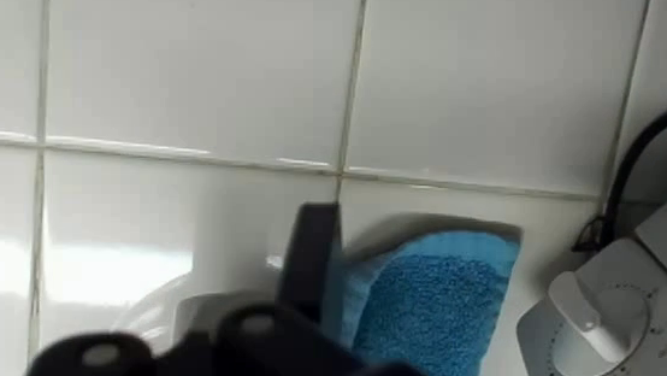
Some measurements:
the depth at the spot at (443, 269)?
Options: 59.5 centimetres | 36.5 centimetres | 97.1 centimetres
36.5 centimetres
Find the depth of the top switch @ (597, 327).
Options: 30.0 centimetres | 58.5 centimetres | 113.8 centimetres | 15.4 centimetres
30.0 centimetres
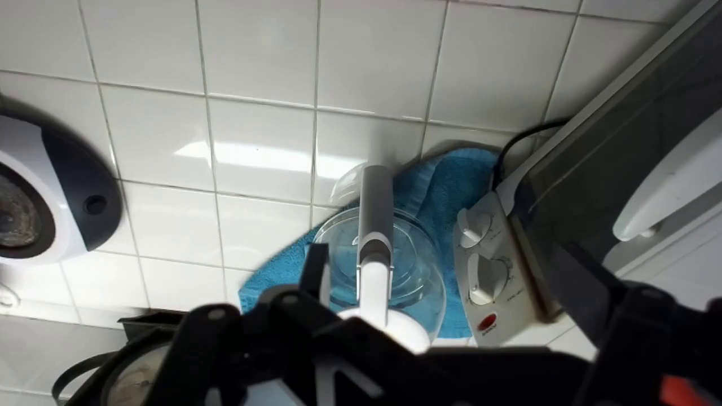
the depth at the carafe @ (405, 256)?
Options: 44.8 centimetres | 13.1 centimetres | 7.1 centimetres | 24.2 centimetres
44.8 centimetres
Find the depth of the spot at (375, 223).
Options: 54.4 centimetres | 33.2 centimetres
33.2 centimetres
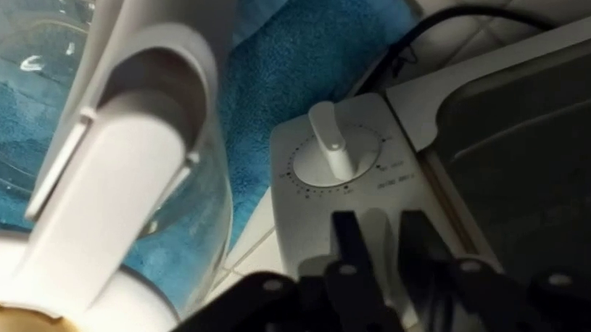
the depth at the blue towel @ (297, 40)?
Options: 26.3 centimetres | 49.6 centimetres
26.3 centimetres
Find the depth of the top switch @ (333, 143).
Options: 60.0 centimetres | 101.0 centimetres | 21.2 centimetres | 35.7 centimetres
21.2 centimetres
